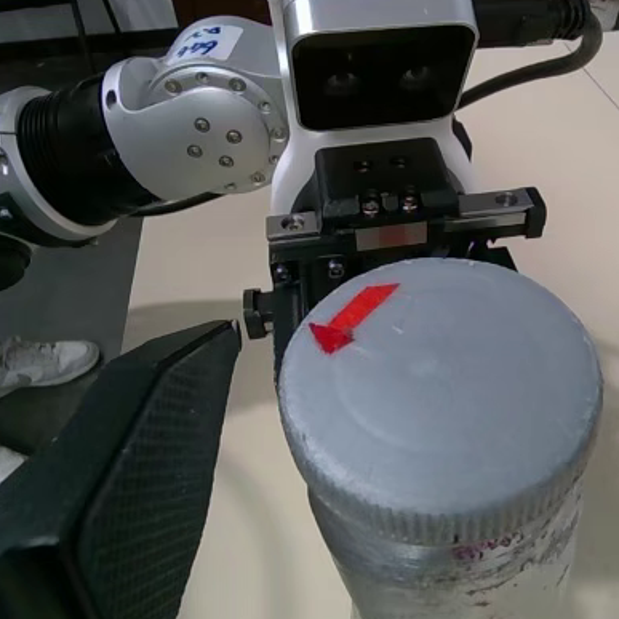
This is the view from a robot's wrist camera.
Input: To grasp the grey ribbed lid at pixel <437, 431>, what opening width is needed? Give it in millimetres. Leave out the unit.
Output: 44
